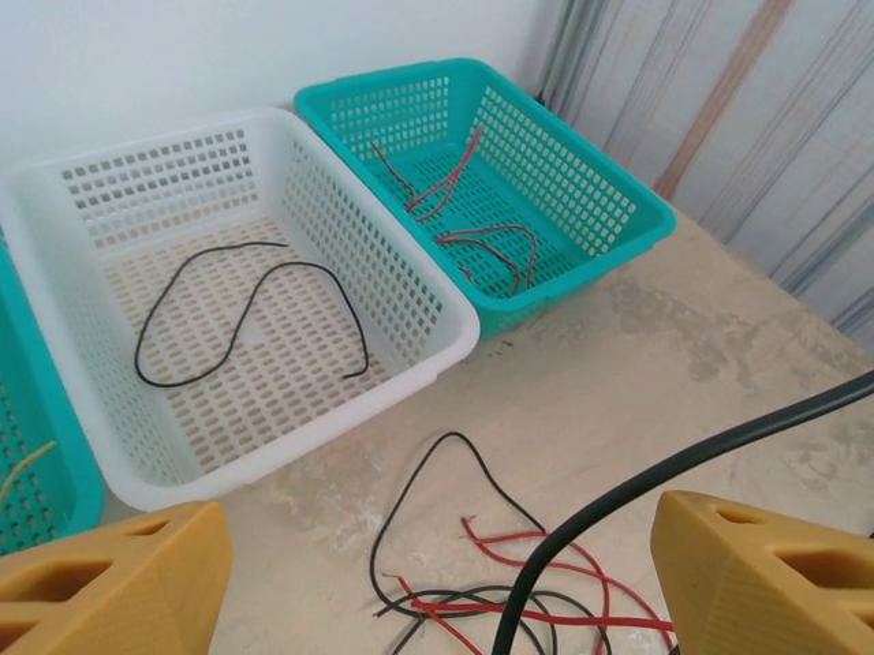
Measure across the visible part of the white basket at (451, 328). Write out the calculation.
Real span: about 26.4 cm
Edges: (54, 360), (390, 216)
Apparent span = sqrt((390 - 54)^2 + (360 - 216)^2) = 366 px
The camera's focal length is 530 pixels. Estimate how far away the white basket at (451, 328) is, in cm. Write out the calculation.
Depth = focal length * real span / apparent span = 530 * 26.4 / 366 = 38.2 cm
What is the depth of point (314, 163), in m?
0.511
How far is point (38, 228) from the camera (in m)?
0.424
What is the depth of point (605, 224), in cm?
58.3
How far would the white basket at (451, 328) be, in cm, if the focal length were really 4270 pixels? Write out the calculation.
Depth = focal length * real span / apparent span = 4270 * 26.4 / 366 = 308.0 cm
